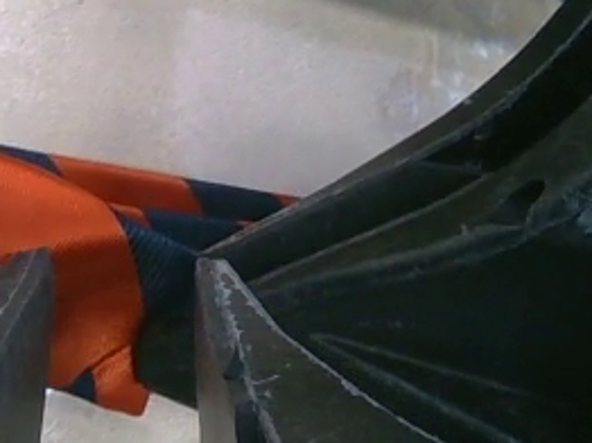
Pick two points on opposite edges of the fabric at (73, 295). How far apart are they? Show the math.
True size ~ 4.6 cm
Opposite edges: (50, 385), (107, 166)
Size in pixels = sqrt((107 - 50)**2 + (385 - 166)**2) = 226 px
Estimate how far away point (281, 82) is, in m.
0.224
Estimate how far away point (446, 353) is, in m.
0.137
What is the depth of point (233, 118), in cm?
21.4
